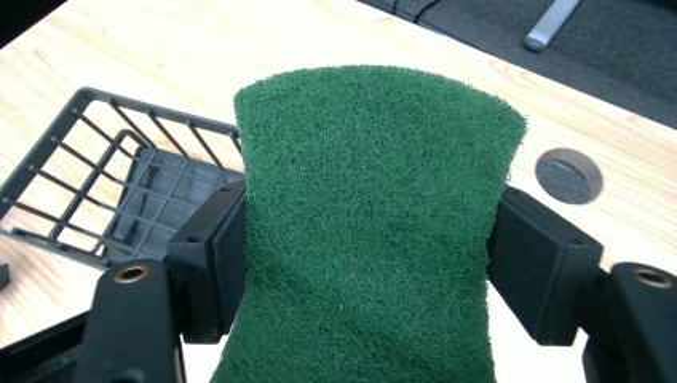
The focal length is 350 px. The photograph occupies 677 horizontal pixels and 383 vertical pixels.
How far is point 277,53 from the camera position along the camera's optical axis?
0.340 metres

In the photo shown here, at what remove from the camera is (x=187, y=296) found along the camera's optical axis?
6.8 cm

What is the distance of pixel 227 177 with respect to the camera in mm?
245

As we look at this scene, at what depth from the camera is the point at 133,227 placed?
244mm

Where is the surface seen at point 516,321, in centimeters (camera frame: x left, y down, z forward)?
(-11.9, 8.7, 22.9)

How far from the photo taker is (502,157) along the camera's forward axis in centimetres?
8.2

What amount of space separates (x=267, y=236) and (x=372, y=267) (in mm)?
25

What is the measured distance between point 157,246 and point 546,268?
242mm

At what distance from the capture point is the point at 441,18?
1201 mm

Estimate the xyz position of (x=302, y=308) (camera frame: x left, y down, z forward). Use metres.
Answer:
(0.008, 0.026, 0.078)

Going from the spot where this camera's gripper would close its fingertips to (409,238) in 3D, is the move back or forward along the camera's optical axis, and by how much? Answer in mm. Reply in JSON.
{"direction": "back", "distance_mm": 34}

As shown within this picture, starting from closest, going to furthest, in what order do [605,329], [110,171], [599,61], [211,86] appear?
[605,329], [110,171], [211,86], [599,61]

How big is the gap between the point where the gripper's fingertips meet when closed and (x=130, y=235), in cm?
20.4

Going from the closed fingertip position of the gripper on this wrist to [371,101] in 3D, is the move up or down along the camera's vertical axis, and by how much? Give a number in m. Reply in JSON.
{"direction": "up", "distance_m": 0.027}

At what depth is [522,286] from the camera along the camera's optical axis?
0.251 feet

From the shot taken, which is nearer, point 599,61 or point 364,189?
point 364,189

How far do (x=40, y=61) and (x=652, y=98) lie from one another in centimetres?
142.9

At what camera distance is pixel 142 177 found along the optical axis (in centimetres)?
24.9

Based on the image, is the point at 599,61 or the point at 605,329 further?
the point at 599,61

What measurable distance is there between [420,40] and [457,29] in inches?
38.81

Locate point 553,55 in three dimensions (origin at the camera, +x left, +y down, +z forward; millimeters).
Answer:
(-697, -441, 1115)

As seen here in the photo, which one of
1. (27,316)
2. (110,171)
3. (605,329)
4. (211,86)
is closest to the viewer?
(605,329)

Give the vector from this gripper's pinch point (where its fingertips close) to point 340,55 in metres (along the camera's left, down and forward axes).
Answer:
(0.006, -0.138, 0.222)

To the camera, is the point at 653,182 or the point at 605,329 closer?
the point at 605,329

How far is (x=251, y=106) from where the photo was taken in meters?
0.081

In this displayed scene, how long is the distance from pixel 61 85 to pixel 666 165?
0.540 metres
